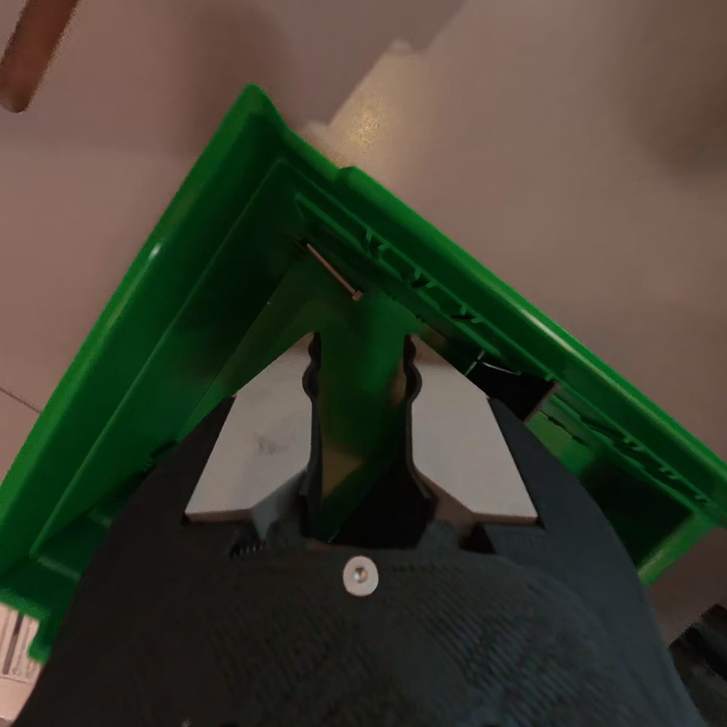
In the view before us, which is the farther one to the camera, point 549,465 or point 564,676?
point 549,465

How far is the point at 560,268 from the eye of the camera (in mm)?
193

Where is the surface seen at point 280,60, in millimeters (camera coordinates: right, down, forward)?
(-46, -168, 169)

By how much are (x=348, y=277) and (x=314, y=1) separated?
14.5 cm

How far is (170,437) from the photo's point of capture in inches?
7.86

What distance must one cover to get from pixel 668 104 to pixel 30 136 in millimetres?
366

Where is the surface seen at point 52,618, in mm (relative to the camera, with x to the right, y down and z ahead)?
(-128, 104, 125)

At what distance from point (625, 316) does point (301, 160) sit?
8.64 inches

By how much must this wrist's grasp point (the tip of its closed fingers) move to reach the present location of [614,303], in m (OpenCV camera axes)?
(0.163, -0.024, 0.046)

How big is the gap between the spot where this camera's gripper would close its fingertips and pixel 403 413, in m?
0.079

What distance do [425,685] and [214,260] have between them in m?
0.128

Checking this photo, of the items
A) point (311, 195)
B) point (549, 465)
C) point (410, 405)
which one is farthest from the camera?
point (311, 195)

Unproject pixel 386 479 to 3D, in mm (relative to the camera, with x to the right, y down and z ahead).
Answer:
(16, 79, 208)

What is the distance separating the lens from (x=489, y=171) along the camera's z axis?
0.597 ft

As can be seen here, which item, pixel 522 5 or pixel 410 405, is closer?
pixel 410 405

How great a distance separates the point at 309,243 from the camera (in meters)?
0.184

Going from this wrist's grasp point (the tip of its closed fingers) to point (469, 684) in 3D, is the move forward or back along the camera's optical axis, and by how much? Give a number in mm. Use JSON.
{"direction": "back", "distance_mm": 113}

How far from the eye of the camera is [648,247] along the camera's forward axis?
19.2 cm

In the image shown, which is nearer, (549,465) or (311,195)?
(549,465)

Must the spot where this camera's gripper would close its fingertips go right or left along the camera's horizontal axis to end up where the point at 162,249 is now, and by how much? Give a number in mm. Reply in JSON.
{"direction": "left", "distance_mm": 59}

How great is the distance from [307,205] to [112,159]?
0.451ft

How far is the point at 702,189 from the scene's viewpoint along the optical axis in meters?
0.185

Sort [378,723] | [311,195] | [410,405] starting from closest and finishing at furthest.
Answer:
[378,723]
[410,405]
[311,195]

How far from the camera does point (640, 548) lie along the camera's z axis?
182mm

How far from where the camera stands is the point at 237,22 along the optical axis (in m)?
0.165

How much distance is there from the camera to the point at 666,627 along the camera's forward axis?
0.815 ft

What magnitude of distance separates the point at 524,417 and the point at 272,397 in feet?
0.341
